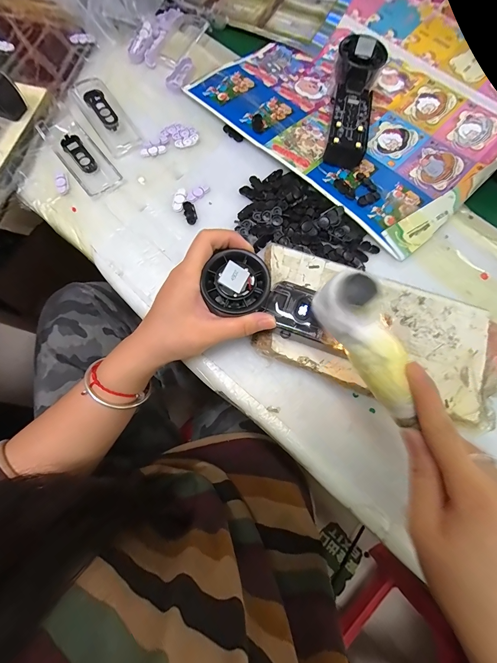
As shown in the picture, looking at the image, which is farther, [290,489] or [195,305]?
[290,489]

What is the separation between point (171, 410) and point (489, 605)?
3.314 feet

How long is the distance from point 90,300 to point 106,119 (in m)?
0.227

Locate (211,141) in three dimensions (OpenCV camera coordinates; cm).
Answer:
(-4.5, -23.4, 36.3)

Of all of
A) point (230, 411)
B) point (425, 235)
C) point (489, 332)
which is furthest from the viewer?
point (230, 411)

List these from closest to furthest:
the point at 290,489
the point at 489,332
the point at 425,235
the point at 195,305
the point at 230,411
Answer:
1. the point at 195,305
2. the point at 489,332
3. the point at 425,235
4. the point at 290,489
5. the point at 230,411

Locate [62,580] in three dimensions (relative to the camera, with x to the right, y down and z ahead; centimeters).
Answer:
(-10.8, 14.5, 17.2)

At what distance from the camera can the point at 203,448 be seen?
0.419 m

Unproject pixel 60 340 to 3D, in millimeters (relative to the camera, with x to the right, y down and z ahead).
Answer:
(-255, 12, 400)

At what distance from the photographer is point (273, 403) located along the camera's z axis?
0.276m

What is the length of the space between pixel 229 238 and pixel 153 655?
25.9 centimetres

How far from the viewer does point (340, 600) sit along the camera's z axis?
867mm

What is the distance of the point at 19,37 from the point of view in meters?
0.392

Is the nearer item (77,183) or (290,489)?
(77,183)

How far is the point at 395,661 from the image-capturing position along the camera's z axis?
100.1cm

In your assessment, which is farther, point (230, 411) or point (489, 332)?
point (230, 411)

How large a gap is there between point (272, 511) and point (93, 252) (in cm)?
36.8

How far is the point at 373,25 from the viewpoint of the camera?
0.448 metres

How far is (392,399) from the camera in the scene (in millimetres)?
195

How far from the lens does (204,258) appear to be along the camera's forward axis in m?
0.239

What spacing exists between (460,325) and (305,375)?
154 mm

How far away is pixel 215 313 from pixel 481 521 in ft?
0.683

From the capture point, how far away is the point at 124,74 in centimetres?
38.6
